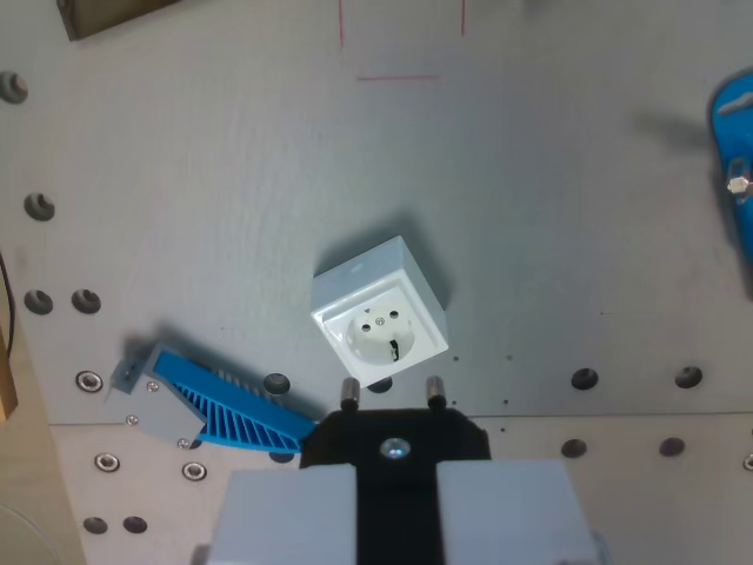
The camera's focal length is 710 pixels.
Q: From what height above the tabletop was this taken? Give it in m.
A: It's 0.399 m up.
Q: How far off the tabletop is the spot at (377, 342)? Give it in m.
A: Its height is 0.036 m.
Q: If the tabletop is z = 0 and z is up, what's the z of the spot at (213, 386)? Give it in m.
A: Its height is 0.023 m.
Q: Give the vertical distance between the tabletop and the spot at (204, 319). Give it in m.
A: Its height is 0.000 m.
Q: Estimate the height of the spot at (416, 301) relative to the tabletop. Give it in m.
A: Its height is 0.047 m.
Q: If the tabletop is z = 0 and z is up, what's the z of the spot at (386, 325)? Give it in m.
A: It's 0.035 m up.
